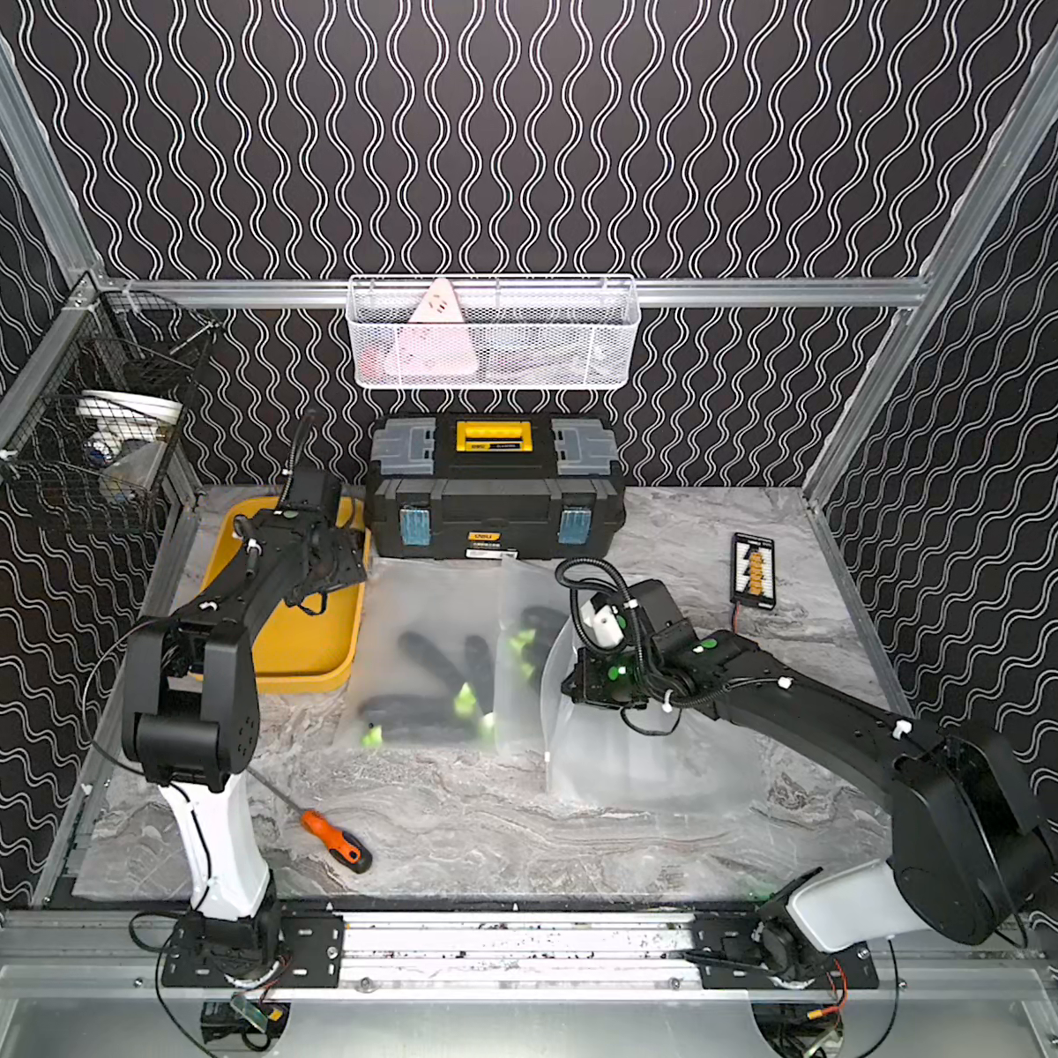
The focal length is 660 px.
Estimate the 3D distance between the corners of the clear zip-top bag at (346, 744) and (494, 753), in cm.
20.3
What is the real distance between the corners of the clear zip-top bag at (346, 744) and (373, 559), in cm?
31.9
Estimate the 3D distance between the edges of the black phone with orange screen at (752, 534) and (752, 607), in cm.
13.8
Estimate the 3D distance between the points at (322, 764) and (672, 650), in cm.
50.2
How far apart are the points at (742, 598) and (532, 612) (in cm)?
35.0
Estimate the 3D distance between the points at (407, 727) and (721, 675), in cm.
44.8
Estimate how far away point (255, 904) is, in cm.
64.7
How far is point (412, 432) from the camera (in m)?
1.058
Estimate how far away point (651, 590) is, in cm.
69.5
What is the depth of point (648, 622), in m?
0.690
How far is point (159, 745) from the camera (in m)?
0.522
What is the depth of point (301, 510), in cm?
78.2
